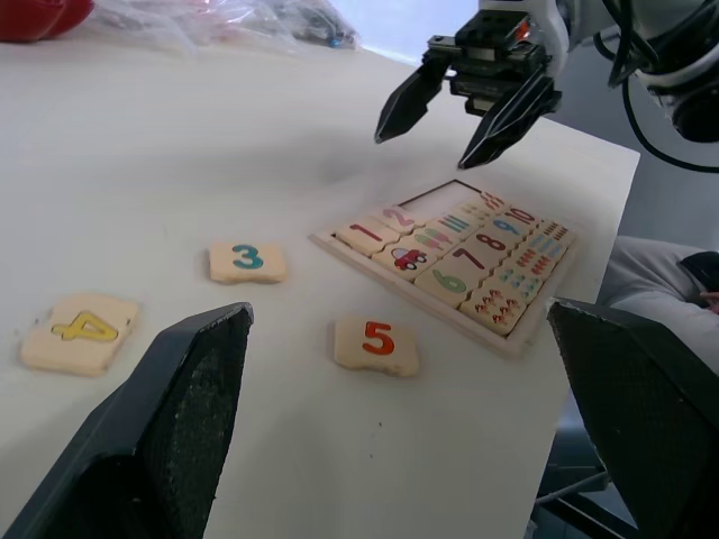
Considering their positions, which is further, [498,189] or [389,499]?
[498,189]

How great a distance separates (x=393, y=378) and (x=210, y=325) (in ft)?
0.381

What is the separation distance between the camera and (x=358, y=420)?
0.161 metres

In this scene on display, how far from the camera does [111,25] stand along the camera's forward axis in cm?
47.7

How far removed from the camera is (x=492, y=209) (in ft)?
1.154

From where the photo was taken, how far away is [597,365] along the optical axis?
83mm

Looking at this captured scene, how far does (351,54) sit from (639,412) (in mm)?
855

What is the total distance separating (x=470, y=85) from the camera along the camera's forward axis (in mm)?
286

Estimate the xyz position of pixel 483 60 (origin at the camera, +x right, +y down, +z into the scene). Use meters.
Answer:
(0.073, -0.127, 0.264)

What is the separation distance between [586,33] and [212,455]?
338 millimetres

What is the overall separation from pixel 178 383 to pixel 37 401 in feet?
0.344

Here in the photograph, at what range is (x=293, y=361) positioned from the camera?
0.176 meters

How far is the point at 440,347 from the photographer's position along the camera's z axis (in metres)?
0.207

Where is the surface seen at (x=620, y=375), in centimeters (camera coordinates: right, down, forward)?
(4.5, 1.8, 7.7)

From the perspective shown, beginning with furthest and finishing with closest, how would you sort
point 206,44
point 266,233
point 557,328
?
point 206,44 > point 266,233 > point 557,328

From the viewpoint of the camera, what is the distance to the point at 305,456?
14.4cm

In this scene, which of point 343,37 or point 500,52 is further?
point 343,37

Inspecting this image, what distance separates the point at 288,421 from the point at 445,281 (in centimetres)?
12.6

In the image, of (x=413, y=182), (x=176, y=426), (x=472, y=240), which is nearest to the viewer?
(x=176, y=426)

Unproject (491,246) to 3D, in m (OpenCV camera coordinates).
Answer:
(0.087, -0.017, 0.297)

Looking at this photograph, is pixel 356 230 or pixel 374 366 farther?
pixel 356 230

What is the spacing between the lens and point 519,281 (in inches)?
10.53
